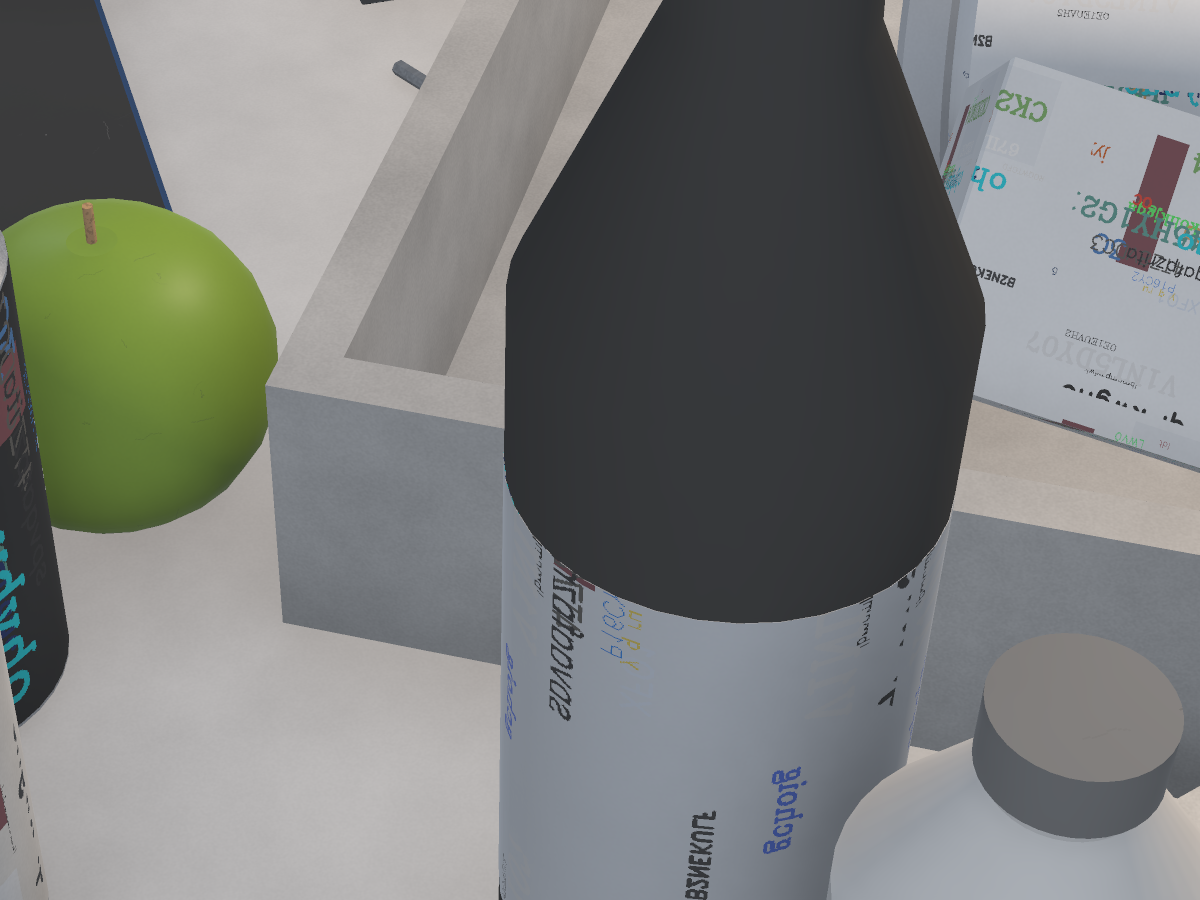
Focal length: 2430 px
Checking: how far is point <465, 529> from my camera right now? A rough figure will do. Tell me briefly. It's 55 cm away.
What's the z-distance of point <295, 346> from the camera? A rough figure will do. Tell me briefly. About 55 cm from the camera.
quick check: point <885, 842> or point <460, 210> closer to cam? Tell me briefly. Point <885, 842> is closest.
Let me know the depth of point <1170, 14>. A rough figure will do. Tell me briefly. The depth is 62 cm.
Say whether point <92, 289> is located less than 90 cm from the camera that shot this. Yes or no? yes
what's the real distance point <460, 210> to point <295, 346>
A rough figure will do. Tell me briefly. Just about 10 cm.
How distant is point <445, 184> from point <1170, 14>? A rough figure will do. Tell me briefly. 19 cm
